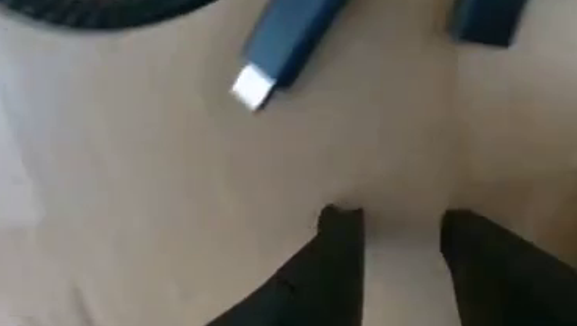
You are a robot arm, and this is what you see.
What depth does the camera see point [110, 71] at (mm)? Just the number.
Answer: 106
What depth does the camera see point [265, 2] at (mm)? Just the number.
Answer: 96
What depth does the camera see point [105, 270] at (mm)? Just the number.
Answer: 122
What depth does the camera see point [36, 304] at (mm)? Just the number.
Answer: 129
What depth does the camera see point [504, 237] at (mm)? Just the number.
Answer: 87
